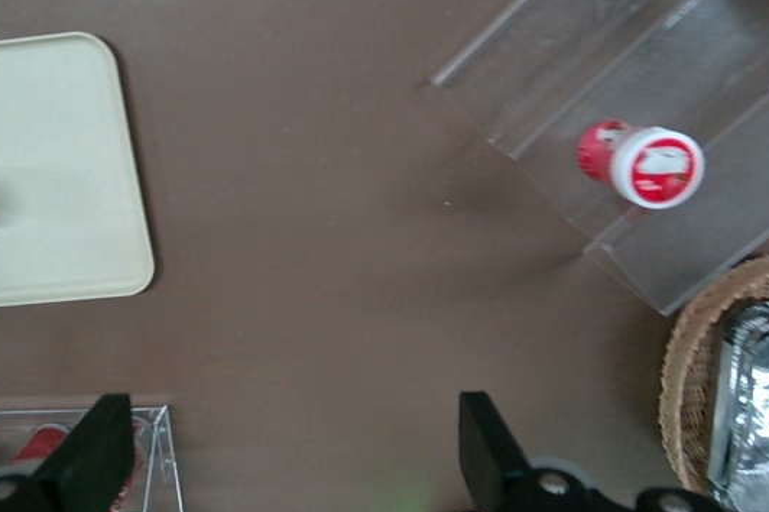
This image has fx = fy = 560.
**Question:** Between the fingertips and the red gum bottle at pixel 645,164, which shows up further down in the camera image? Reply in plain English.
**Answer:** In the camera image, the fingertips appear further down.

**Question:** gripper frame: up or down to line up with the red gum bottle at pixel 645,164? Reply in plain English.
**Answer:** It's up in the gripper's frame.

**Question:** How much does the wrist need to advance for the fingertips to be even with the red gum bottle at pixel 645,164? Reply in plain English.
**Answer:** I'd say 22.7 centimetres.

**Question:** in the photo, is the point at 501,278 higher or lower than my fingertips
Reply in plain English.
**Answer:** The point at 501,278 is higher in the photo.

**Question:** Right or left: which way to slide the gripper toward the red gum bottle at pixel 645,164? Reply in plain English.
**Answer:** Right, judging by the image.

